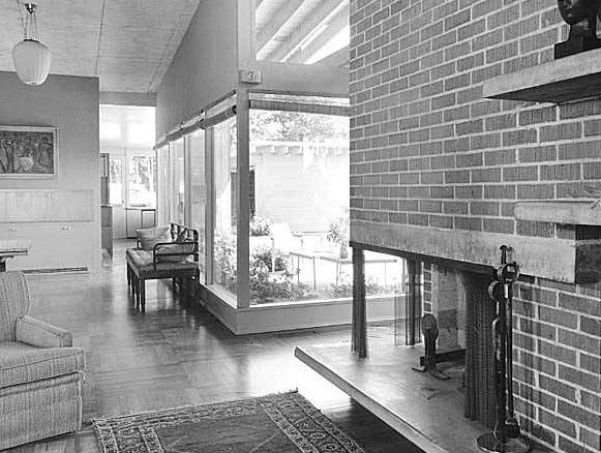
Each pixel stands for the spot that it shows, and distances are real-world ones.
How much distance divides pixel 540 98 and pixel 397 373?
1632 mm

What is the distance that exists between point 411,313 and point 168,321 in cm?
322

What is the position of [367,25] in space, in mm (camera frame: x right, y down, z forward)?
(385, -1153, 3823)

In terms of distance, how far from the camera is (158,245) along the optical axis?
22.9 feet

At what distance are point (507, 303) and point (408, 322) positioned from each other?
3.70ft

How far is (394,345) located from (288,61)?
280 centimetres

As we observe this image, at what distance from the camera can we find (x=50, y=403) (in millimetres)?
3346

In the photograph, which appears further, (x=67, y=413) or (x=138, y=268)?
(x=138, y=268)

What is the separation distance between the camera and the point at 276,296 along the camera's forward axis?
5.77 m

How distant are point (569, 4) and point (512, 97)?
0.38 m

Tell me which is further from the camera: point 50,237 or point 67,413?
point 50,237

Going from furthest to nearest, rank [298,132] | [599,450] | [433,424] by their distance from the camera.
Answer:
1. [298,132]
2. [433,424]
3. [599,450]

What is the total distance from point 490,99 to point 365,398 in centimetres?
148

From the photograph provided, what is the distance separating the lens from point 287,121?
18.7 ft

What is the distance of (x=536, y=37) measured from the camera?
243 centimetres

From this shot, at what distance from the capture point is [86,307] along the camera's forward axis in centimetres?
708

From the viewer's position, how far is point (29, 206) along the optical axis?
9.76 meters

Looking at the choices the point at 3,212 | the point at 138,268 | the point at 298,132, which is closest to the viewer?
the point at 298,132

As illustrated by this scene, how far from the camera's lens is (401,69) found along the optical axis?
343 centimetres

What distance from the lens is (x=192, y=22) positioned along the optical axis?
7.56m

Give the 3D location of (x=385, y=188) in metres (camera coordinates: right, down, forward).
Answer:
(0.46, -0.21, 3.67)

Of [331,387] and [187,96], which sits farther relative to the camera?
[187,96]

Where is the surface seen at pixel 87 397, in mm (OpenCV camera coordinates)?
(-1229, 988, 4002)
